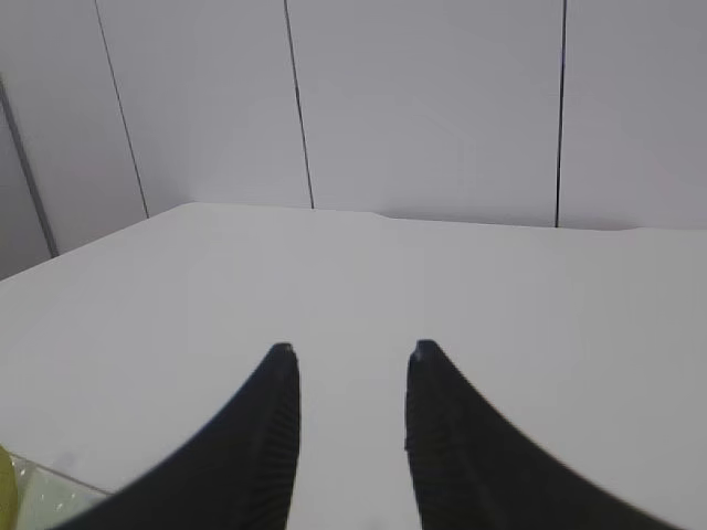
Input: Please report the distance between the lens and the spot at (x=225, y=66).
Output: 89.6cm
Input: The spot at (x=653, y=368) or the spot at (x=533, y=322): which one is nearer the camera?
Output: The spot at (x=653, y=368)
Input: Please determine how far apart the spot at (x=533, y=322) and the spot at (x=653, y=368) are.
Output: 11.0cm
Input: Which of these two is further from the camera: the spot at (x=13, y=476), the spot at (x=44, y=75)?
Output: The spot at (x=44, y=75)
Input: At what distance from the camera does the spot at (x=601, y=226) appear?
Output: 73.1cm
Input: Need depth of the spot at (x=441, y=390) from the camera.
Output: 9.4cm
